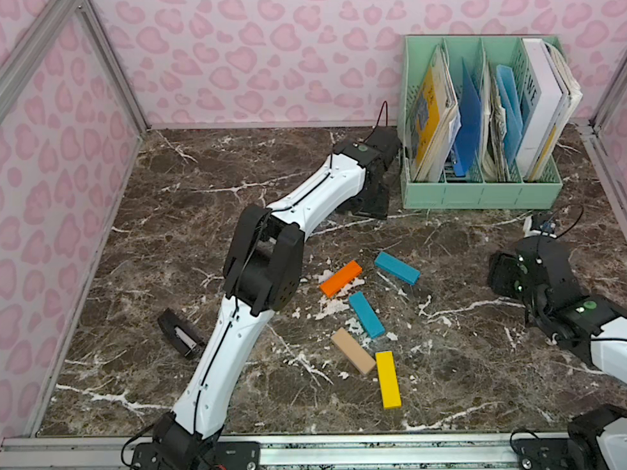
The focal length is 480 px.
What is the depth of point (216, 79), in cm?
116.8
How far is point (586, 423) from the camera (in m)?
0.665
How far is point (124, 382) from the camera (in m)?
0.841
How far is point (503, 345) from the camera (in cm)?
87.6
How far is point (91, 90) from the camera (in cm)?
106.4
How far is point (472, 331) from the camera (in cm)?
89.2
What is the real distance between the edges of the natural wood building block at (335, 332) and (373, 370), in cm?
9.4
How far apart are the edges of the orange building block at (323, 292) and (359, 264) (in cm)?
9.2
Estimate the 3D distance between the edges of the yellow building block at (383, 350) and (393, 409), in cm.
9.4
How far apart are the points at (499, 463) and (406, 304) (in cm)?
29.4
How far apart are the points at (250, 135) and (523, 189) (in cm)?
66.6
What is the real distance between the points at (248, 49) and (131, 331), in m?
0.641
